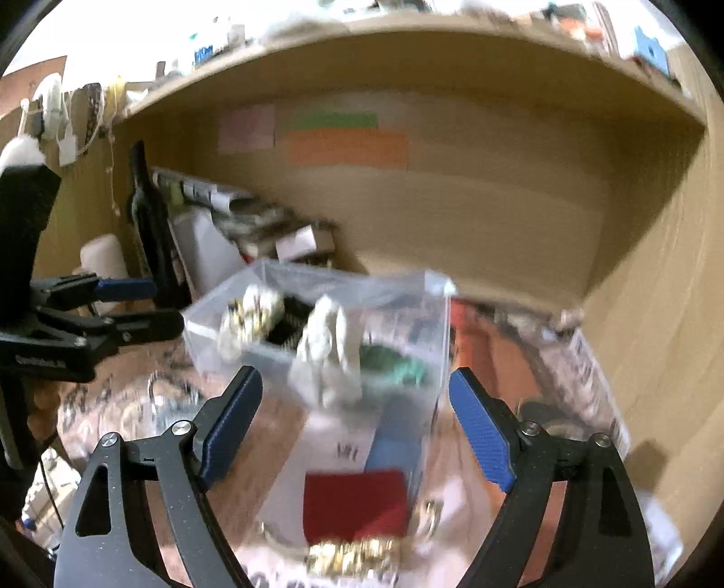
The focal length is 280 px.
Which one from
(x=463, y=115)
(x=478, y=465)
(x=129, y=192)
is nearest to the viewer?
(x=478, y=465)

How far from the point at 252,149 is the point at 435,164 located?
328 millimetres

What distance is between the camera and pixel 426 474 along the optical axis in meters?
0.194

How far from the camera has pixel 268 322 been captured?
27.7 cm

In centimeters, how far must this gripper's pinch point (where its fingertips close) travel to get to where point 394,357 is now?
17.4

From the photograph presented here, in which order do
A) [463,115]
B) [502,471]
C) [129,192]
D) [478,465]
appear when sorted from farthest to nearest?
1. [129,192]
2. [463,115]
3. [478,465]
4. [502,471]

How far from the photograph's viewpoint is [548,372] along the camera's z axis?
288 mm

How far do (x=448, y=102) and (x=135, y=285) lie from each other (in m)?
0.415

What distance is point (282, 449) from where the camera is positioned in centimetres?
21.1

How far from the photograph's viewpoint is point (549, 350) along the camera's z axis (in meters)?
0.325

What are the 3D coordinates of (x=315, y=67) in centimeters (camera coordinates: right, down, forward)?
(-4.1, -24.6, 21.7)

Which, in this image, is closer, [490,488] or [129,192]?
[490,488]

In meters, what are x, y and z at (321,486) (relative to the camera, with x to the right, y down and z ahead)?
(-0.026, 0.145, 0.182)

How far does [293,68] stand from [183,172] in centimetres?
39.8

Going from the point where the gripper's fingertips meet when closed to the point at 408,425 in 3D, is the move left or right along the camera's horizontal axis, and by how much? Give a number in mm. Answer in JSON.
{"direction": "right", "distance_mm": 44}

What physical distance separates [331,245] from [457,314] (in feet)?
0.756

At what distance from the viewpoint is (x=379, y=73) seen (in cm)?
24.0

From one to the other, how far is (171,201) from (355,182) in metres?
0.306

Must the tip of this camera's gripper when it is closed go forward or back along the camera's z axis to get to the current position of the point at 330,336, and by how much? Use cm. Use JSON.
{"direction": "forward", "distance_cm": 10.8}

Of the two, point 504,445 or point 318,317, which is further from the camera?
point 318,317

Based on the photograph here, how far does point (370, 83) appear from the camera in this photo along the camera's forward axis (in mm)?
293

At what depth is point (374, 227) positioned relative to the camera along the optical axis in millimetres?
432

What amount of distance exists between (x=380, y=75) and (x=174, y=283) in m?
0.418

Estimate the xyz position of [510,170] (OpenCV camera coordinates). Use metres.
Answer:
(0.211, -0.175, 0.307)

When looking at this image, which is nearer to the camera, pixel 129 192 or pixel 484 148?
pixel 484 148

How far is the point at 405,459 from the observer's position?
0.209m

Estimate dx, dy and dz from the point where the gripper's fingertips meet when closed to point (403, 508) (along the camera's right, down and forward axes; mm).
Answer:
(34, 115, 31)
